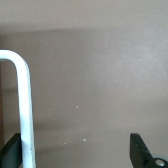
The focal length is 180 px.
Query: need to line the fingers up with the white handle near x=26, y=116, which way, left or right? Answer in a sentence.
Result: Relative to my fingers, the white handle near x=26, y=116 is on my left.
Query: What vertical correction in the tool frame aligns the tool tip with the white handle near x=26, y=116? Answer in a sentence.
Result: The TCP, moving up or down in the tool frame to center on the white handle near x=26, y=116, needs to go 3.4 cm up.
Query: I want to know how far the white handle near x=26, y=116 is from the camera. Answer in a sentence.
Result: The range from the camera to the white handle near x=26, y=116 is 13.7 cm.
